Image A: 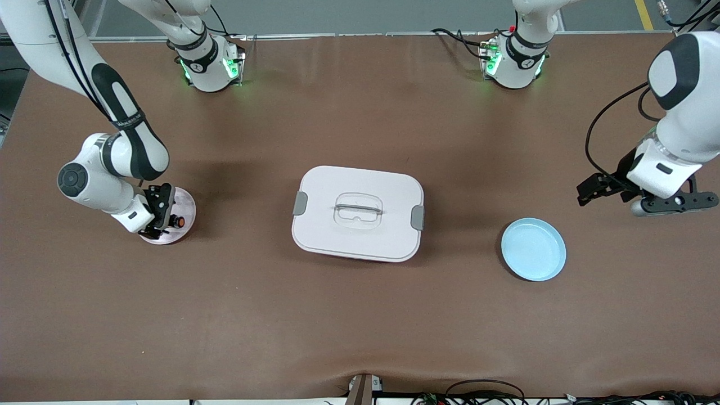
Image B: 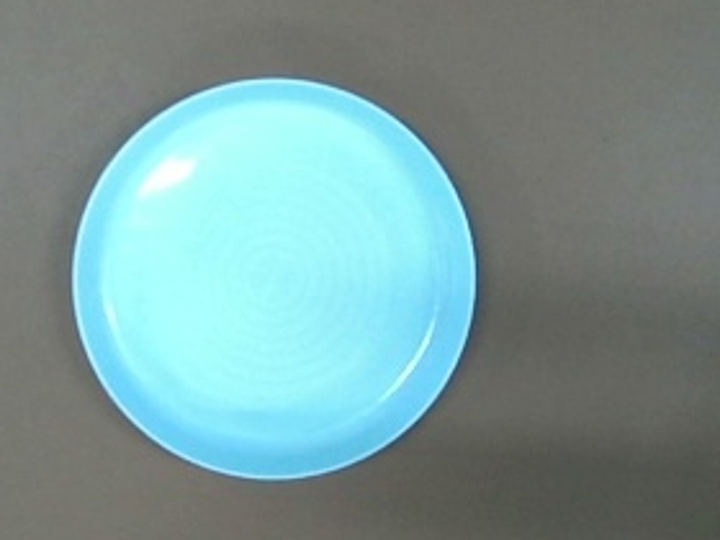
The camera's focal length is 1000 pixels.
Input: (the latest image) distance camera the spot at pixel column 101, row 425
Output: 473 millimetres
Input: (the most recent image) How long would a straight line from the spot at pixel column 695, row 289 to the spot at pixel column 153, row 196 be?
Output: 263 millimetres
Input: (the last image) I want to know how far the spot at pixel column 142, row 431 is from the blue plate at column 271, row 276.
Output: 94 millimetres
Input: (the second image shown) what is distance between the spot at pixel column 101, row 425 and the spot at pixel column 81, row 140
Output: 138 millimetres
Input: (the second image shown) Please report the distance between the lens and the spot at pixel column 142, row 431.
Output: 457 millimetres
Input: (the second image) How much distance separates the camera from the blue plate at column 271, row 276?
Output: 471 millimetres
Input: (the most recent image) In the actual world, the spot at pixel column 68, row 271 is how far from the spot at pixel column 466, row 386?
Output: 200 millimetres
